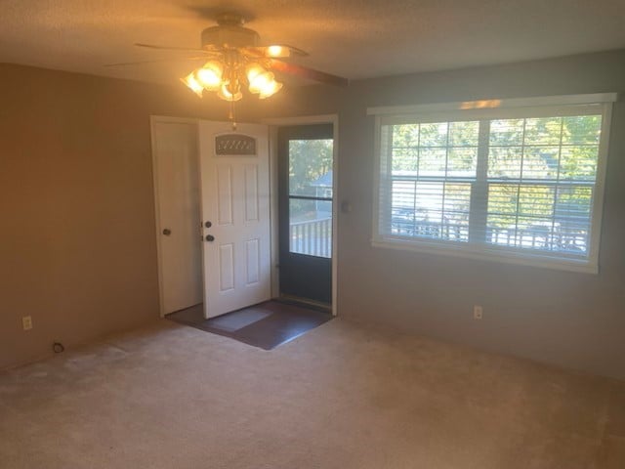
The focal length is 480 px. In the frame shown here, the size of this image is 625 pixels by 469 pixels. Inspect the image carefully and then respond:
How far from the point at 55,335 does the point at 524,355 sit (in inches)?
147

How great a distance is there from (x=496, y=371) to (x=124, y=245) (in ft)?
10.6

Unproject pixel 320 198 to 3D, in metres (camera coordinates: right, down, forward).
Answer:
(0.08, -0.36, 4.85)

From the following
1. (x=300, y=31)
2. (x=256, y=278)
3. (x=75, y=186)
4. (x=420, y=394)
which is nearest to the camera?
(x=300, y=31)

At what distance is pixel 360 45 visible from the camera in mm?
2879

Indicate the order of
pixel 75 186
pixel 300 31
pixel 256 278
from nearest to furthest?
pixel 300 31 → pixel 75 186 → pixel 256 278

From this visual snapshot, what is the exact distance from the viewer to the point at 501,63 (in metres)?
3.50

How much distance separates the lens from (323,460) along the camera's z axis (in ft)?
8.18

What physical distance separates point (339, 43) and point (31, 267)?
2805 mm

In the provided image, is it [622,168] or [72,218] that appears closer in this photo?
[622,168]

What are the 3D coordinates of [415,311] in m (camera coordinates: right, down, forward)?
(0.92, 0.68, 4.24)

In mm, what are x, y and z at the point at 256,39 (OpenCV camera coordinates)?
(-281, -974, 2383)

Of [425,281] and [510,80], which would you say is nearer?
[510,80]

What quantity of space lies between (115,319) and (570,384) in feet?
12.1

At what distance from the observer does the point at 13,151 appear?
345 cm

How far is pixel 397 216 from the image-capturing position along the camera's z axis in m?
4.26

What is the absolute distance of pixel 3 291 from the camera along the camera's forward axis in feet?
11.5

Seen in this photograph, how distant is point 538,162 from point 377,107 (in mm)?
1397

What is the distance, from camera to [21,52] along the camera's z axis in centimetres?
303

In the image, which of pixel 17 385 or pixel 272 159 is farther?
pixel 272 159

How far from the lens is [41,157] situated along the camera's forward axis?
3.61 m

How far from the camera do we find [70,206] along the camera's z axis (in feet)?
12.6

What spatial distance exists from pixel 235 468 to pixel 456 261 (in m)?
2.41
